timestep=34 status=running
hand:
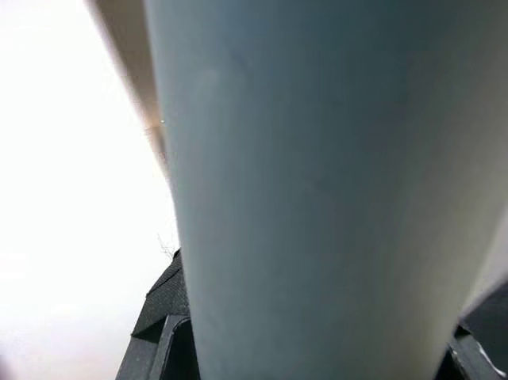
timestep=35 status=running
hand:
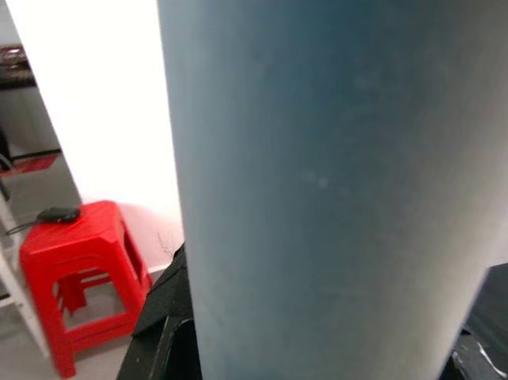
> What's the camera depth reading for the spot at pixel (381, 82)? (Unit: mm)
approximately 39 mm
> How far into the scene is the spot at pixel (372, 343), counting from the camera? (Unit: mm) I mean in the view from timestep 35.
approximately 55 mm
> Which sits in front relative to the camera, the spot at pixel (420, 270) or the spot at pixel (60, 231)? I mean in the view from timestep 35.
the spot at pixel (420, 270)
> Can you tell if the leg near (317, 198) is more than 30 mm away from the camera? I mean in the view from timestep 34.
yes
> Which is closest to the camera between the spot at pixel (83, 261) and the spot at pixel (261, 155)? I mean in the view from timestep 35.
the spot at pixel (261, 155)
